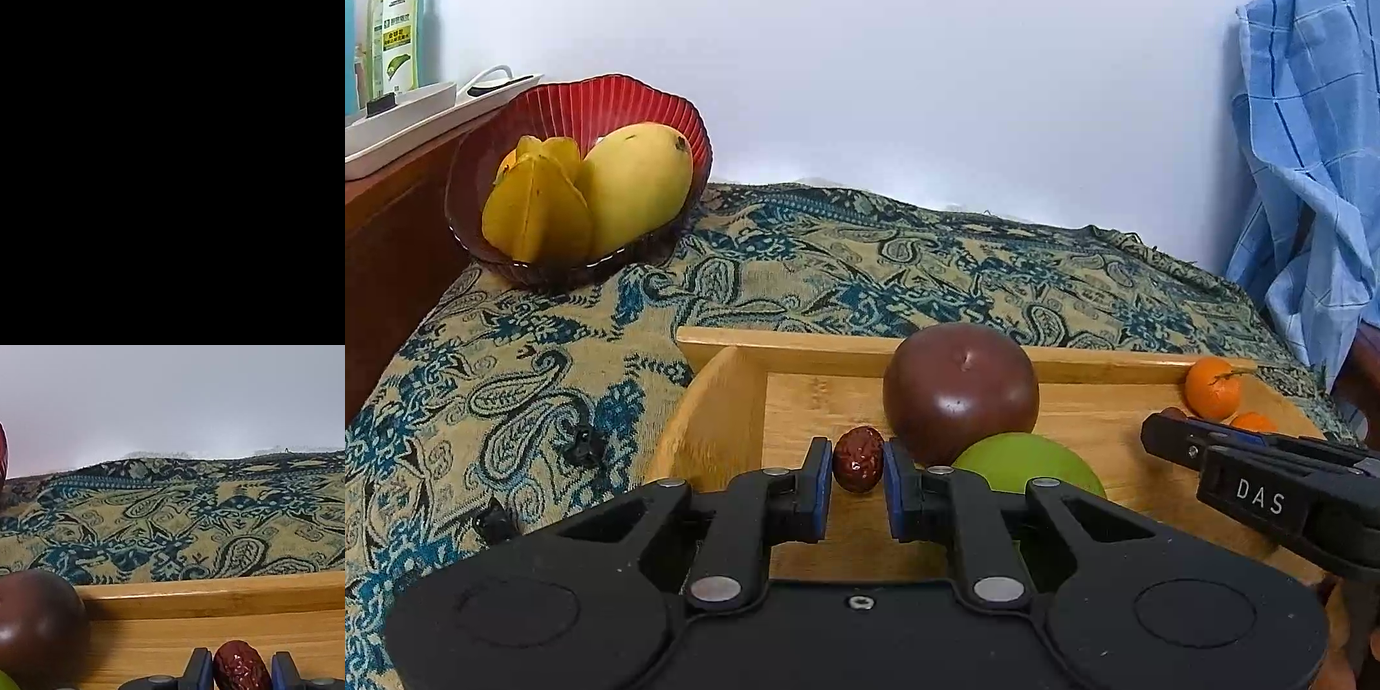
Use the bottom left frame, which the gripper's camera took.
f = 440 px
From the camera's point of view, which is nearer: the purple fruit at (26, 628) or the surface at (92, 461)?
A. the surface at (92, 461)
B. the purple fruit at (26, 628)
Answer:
B
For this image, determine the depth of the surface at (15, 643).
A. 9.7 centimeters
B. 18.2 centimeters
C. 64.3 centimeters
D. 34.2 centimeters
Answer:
B
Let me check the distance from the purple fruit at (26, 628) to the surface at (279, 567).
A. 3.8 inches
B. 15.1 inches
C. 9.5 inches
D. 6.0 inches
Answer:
D
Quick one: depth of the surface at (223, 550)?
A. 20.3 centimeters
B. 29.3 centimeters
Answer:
B
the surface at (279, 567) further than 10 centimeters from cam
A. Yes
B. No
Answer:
A
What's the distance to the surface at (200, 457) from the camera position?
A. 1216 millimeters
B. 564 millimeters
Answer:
B
